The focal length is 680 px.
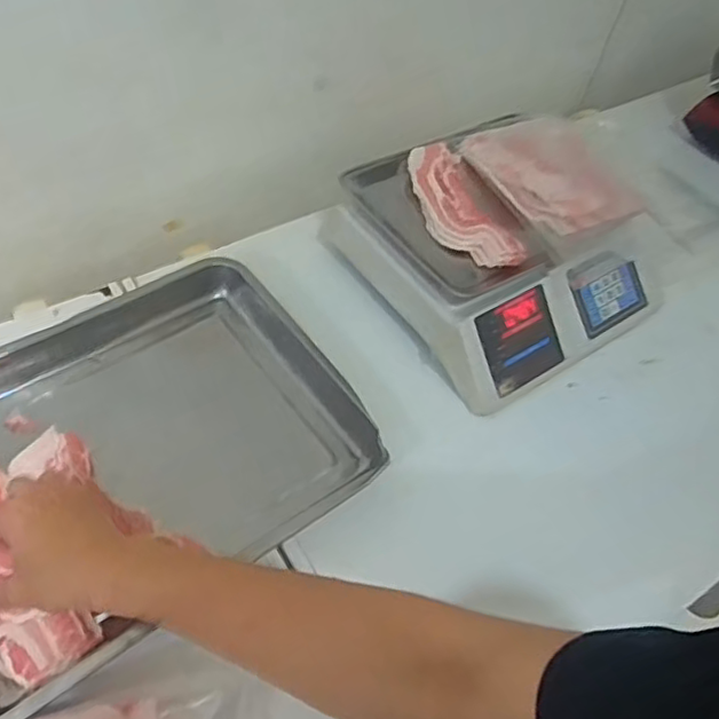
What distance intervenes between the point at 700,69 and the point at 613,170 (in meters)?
0.189

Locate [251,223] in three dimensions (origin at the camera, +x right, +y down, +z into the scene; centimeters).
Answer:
(-15.8, -19.8, 98.5)

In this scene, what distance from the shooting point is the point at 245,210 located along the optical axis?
975 mm

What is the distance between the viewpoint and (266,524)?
2.172ft

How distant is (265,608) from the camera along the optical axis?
18.26 inches

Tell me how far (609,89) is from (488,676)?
3.186 ft

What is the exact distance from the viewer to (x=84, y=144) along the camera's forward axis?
2.764 ft

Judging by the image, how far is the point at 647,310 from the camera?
0.908m

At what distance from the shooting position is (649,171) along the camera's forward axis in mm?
1062

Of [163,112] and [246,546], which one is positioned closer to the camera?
[246,546]

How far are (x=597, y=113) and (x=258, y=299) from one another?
674mm

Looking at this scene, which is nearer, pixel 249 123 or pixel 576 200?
pixel 576 200

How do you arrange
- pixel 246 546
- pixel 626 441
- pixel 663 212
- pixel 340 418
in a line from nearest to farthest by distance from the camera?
1. pixel 246 546
2. pixel 340 418
3. pixel 626 441
4. pixel 663 212

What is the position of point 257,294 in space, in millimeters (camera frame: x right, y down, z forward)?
(-119, -75, 785)

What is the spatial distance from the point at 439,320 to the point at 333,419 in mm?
161

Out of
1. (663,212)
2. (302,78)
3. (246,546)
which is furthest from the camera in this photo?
(663,212)

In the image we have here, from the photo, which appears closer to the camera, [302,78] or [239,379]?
[239,379]

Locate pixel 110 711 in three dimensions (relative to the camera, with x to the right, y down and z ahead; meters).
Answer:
(-0.191, 0.269, 0.525)

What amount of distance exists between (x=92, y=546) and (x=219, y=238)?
569 mm

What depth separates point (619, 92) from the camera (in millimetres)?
1086

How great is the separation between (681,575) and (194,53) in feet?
2.776

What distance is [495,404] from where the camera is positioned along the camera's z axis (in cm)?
76.3

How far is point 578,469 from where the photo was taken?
0.828 meters
